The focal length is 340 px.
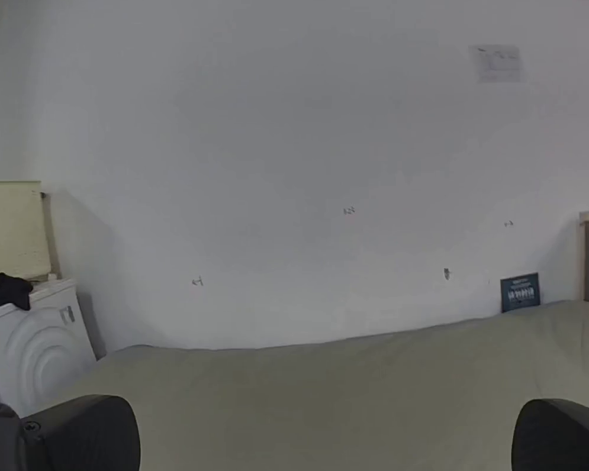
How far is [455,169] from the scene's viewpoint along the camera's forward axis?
1.115 meters

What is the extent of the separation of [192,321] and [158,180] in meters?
0.598

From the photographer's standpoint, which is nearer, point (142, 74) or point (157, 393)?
point (157, 393)

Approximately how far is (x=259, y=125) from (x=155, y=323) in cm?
95.3

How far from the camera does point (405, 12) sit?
1072mm

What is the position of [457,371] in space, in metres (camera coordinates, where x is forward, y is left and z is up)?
(0.793, -0.436, -0.375)

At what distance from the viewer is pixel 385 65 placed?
1.115 metres

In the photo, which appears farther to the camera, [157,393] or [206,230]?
[206,230]

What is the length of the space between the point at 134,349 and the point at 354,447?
108.4 cm

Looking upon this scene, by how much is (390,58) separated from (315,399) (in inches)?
46.04

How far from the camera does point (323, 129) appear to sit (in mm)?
1181

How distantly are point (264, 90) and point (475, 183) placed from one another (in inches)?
33.96

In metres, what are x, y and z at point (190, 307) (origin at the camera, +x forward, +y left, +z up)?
(1.351, 0.439, -0.300)

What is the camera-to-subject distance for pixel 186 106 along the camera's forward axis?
1261 millimetres

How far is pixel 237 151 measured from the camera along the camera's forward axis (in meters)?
1.244

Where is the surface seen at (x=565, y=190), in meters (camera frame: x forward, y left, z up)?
(1.035, -1.069, 0.183)

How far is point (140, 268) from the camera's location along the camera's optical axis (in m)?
1.379

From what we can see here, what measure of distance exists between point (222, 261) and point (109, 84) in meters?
0.980

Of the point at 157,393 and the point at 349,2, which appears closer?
the point at 157,393

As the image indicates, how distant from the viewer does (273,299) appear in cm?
128.1

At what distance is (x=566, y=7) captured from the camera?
91.6cm
